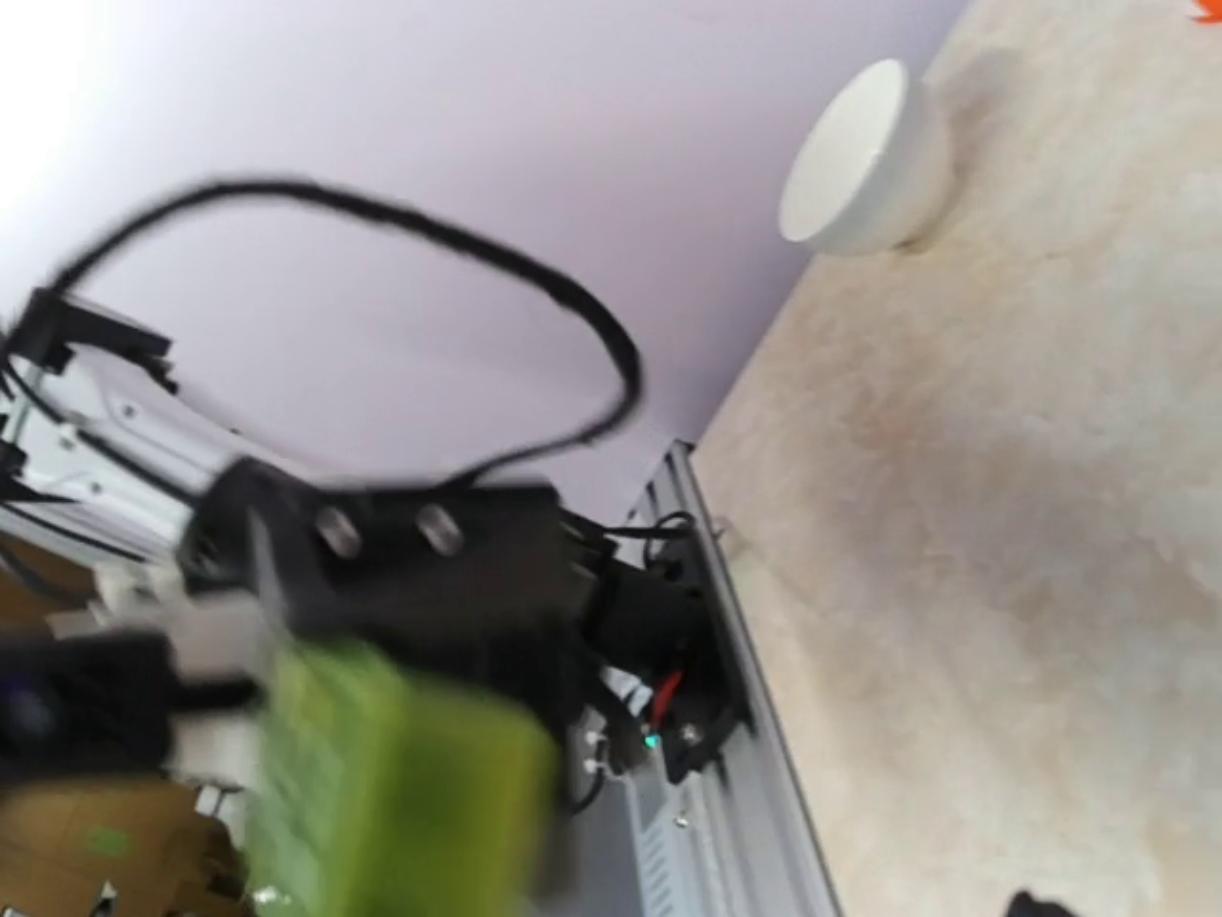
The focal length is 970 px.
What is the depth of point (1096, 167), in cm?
40.9
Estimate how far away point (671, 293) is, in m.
0.724
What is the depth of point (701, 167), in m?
0.672
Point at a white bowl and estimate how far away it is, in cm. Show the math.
Position in the image: (867, 186)
Edges: (834, 252), (920, 81)
Apparent size = √((920 - 834)² + (252 - 81)²) = 191 px
True size ≈ 10.4 cm
Depth = focal length · true size / apparent size = 970 · 10.4 / 191 = 52.8 cm
